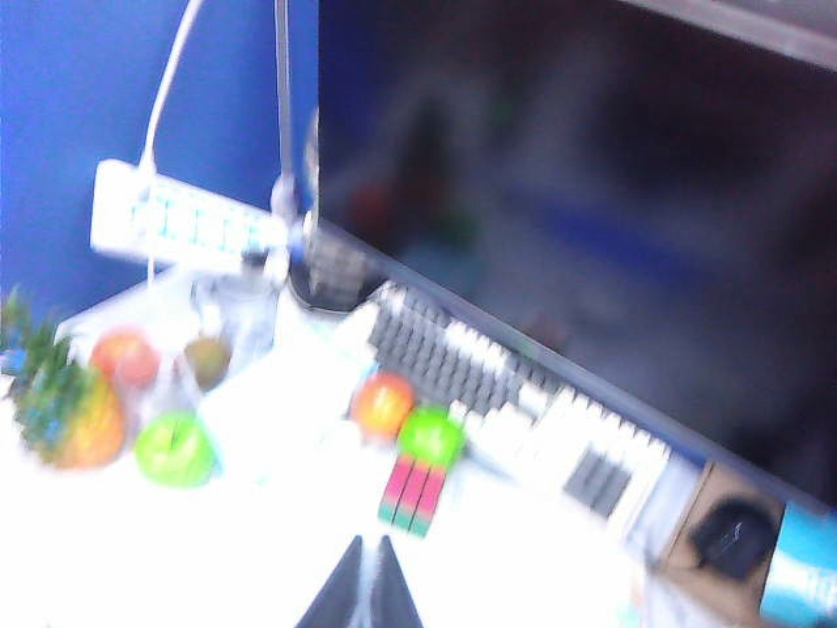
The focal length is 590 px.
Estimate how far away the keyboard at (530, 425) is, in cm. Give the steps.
Physical size ≈ 43.7 cm
Edges: (349, 316), (648, 496)
Size in pixels = √((648 − 349)² + (496 − 316)²) = 349 px
Distance from the camera = focal length × physical size / size in pixels = 590 × 43.7 / 349 = 73.9 cm
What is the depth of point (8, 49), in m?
0.571
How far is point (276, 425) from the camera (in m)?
0.681
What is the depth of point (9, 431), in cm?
67.4
